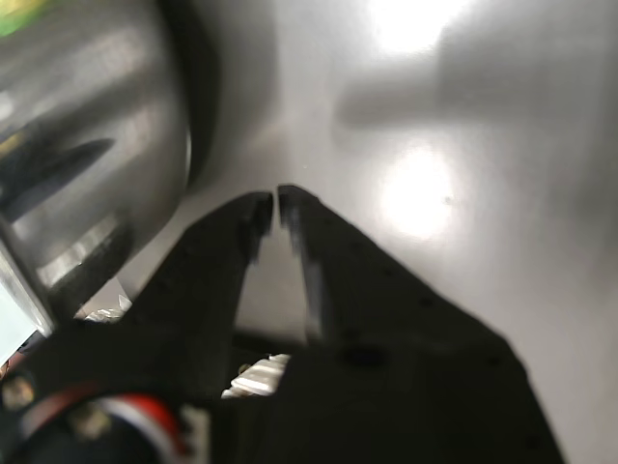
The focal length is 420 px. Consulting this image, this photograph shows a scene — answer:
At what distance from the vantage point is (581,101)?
8.4 cm

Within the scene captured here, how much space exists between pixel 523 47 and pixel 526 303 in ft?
0.307

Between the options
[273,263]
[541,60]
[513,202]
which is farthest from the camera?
[273,263]

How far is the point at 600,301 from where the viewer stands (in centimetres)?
11.4

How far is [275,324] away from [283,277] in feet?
0.149

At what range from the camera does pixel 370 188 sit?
147 mm

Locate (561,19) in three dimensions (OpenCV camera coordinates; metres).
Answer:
(0.066, -0.054, 0.074)

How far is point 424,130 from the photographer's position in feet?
0.395

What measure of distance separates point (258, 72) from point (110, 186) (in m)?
0.065

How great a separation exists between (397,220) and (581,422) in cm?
14.9

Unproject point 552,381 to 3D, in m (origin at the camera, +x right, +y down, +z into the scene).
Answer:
(0.114, 0.066, 0.148)

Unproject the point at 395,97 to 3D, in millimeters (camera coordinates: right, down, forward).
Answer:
(29, -42, 119)

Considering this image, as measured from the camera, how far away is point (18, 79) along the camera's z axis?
0.086 m

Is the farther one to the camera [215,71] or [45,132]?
[215,71]

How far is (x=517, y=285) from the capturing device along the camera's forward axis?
0.440 feet

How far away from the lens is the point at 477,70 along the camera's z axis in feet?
0.322

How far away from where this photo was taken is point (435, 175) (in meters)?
0.129

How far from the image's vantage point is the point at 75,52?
0.332ft

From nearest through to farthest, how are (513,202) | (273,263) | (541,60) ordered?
(541,60) → (513,202) → (273,263)

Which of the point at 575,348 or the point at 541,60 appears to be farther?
the point at 575,348

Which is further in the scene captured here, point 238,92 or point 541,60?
point 238,92

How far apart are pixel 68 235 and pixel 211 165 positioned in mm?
83

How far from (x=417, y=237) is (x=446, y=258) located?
1.4cm
